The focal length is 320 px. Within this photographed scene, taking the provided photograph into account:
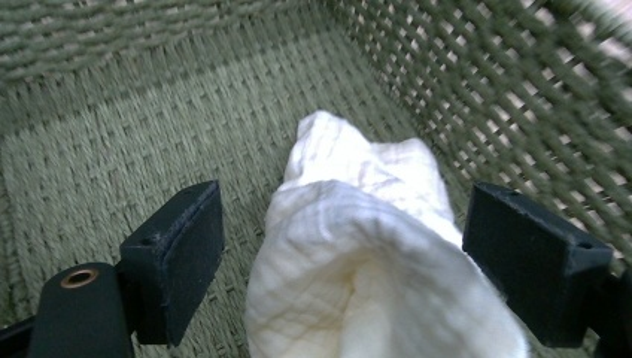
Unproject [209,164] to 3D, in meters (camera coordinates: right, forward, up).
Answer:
(-0.070, 0.211, 0.009)

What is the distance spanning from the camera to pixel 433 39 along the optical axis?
0.183 m

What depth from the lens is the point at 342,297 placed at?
112 mm

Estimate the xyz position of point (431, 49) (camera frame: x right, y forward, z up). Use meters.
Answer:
(0.067, 0.187, 0.075)

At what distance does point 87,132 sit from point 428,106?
0.227 m

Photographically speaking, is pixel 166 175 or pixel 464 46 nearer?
pixel 464 46

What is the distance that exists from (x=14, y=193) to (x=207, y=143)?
11.6cm

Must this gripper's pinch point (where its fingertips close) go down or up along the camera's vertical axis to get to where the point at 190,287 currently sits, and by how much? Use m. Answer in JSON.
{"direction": "down", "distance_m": 0.018}

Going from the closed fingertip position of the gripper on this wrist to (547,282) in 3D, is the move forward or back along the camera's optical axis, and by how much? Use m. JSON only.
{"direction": "back", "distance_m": 0.045}

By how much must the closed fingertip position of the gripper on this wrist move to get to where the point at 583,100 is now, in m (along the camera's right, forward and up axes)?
(0.096, 0.013, 0.038)

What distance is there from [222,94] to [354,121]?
0.097 m

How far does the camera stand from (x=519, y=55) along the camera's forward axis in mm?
142

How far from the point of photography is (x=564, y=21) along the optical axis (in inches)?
4.77

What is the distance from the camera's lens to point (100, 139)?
8.43 inches

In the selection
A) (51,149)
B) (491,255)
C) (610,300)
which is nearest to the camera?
(610,300)

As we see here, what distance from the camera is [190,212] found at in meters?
0.077

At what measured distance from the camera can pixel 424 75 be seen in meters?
0.201

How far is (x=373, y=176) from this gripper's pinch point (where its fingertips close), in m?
0.067

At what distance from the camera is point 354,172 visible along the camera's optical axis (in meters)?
0.179

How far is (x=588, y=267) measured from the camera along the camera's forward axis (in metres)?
0.063

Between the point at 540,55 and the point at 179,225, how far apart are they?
152 mm

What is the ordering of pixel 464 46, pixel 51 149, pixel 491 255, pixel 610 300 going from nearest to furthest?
pixel 610 300
pixel 491 255
pixel 464 46
pixel 51 149

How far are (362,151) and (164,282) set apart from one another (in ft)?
0.462

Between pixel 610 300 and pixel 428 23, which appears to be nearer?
pixel 610 300

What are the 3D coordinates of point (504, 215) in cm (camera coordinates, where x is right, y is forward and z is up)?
(4.7, 8.1, -0.9)

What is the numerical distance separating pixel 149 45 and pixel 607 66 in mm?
269
